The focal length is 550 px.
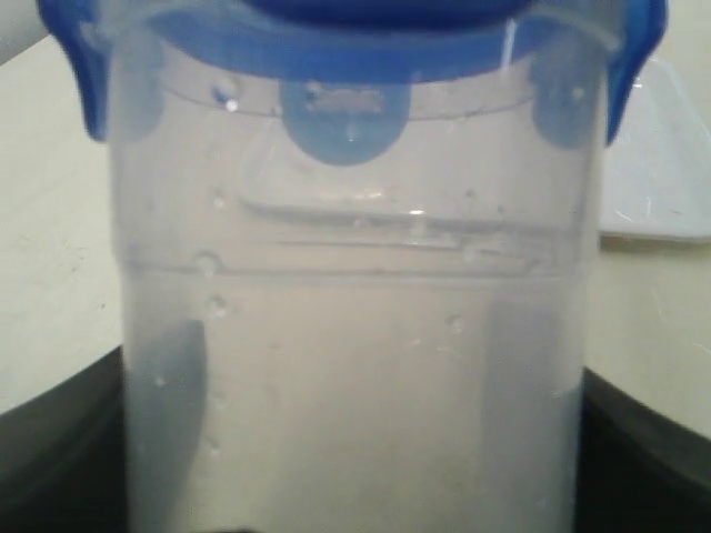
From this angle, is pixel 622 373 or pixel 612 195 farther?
pixel 612 195

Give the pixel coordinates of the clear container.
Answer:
(356, 368)

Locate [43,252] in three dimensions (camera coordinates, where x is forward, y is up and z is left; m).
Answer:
(0.284, -0.006, 0.159)

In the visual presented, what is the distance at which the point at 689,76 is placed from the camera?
362mm

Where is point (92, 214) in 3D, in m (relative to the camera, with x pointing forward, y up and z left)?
(0.304, 0.015, 0.144)

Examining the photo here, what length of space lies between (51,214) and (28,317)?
7.7 cm

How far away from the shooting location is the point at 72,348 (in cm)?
23.5

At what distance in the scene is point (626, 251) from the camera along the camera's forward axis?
25.2 centimetres

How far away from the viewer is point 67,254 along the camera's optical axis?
281 mm

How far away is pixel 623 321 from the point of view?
223mm

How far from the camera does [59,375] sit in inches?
8.87

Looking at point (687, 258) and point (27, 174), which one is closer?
point (687, 258)

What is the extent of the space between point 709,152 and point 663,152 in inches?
0.85

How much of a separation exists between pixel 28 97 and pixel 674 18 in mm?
500

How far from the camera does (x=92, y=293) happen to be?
25.8cm

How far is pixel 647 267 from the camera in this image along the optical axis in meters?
0.244

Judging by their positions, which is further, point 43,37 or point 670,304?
point 43,37
